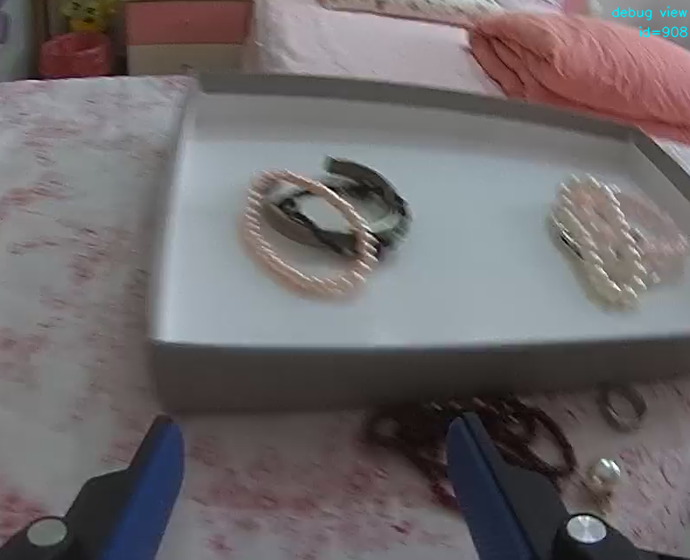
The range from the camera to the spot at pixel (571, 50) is 111cm.
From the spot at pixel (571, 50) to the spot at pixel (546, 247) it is 108cm.
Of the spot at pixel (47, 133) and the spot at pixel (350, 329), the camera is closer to the spot at pixel (350, 329).
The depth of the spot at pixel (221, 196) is 26cm.
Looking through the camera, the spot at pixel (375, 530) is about 15cm away.
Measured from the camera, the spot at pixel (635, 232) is 30cm away.
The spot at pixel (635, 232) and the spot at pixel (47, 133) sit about 37cm from each other.
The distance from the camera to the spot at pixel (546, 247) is 27cm.
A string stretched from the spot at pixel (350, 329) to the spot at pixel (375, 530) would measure 8cm.
